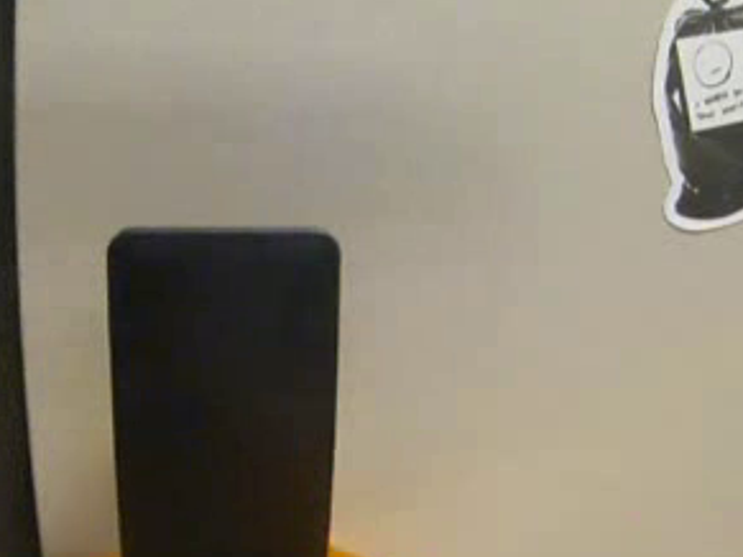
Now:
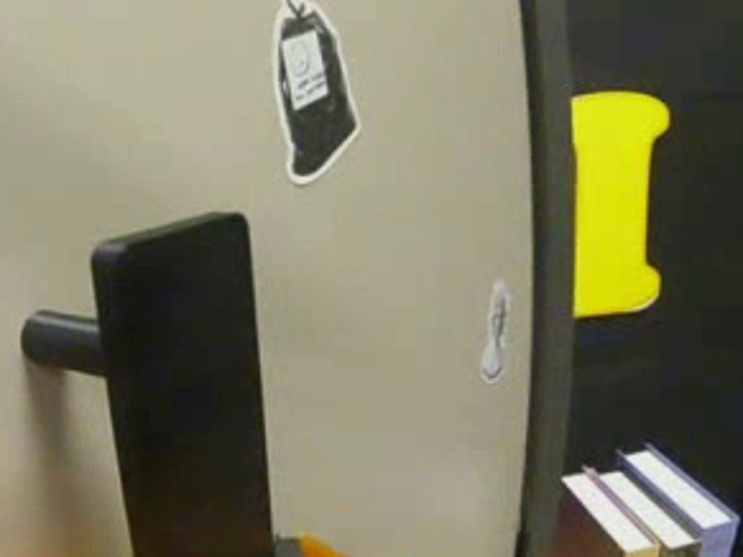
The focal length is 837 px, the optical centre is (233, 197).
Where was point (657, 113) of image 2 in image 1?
out of view
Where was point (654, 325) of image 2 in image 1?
out of view
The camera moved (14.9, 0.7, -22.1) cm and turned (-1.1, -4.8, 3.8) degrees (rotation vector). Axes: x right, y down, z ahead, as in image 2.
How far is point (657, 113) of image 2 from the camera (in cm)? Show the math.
In image 1: out of view, so can't triangulate
Depth by eye ≈ 94.2 cm
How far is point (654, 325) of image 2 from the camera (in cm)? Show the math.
In image 1: out of view, so can't triangulate
Depth by eye ≈ 98.7 cm
